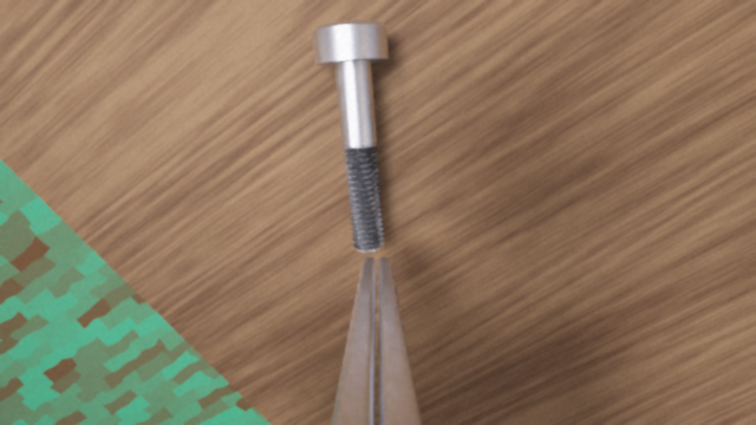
Compute the lateral displacement of the bolt from the center of the fingertips. In cm, please. Answer: Left: 0.6 cm
How far must the jaws travel forward to reach the level of the point at <706, 18> (cm)? Answer: ~5.2 cm
How far does the arm still need to advance before the fingertips are even with the bolt (cm)? Answer: ~2.7 cm
How far does the arm still need to advance before the fingertips are even with the point at <671, 164> (cm)? Answer: ~3.7 cm
What's the lateral misalignment of the point at <686, 78> relative to the jaws (cm)? Answer: Right: 10.7 cm
Looking at the image, how far left or right of the fingertips is the point at <706, 18> (cm)? Answer: Right: 10.8 cm
Relative to where the hand is now, is the point at <671, 164> left or right? Answer: Right
